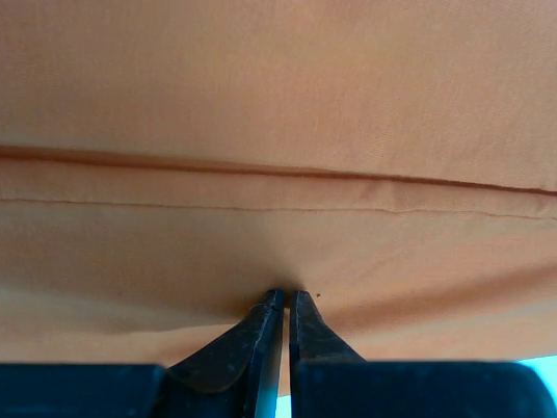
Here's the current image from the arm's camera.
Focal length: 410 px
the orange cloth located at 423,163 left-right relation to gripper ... right
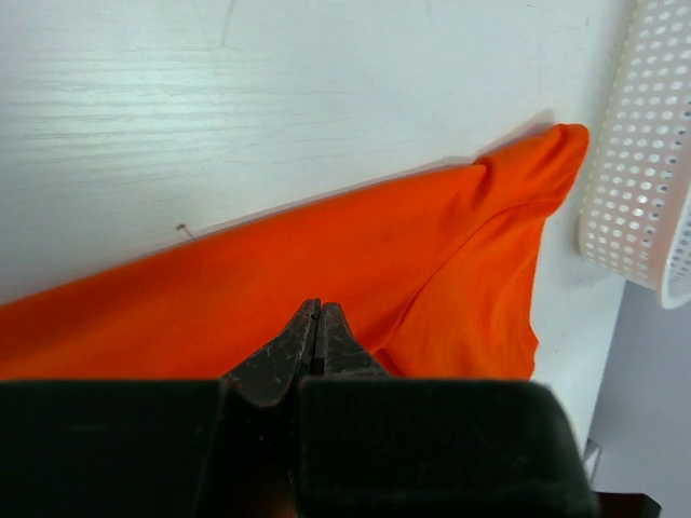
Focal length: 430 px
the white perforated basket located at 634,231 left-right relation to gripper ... right
